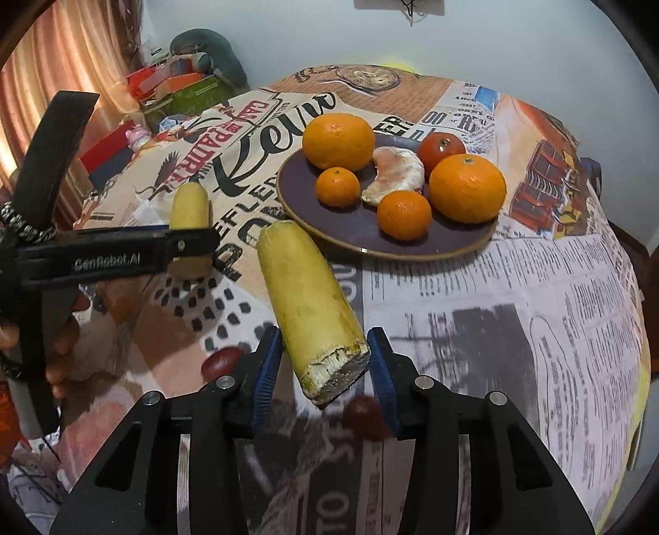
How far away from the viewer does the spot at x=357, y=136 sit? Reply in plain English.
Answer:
19.4 cm or so.
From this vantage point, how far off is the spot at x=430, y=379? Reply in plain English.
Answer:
7.6 cm from the camera.
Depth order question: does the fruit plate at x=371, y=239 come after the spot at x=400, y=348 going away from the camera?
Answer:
Yes
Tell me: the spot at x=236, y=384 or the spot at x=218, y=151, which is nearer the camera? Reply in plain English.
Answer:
That would be the spot at x=236, y=384.
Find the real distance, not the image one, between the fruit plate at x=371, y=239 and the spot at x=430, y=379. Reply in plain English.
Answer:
11.2 cm or so.
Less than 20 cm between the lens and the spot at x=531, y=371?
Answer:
Yes
